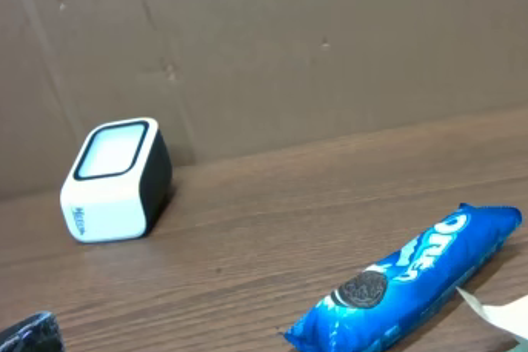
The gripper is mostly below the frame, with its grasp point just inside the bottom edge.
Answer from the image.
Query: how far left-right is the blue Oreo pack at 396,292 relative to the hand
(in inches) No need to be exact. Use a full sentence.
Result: The sideways correction needed to align the end effector with the blue Oreo pack at 396,292 is 2 in to the right.
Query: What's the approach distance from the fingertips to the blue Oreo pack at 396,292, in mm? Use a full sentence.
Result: Looking down the gripper's axis, the fingertips are behind the blue Oreo pack at 396,292 by 181 mm.
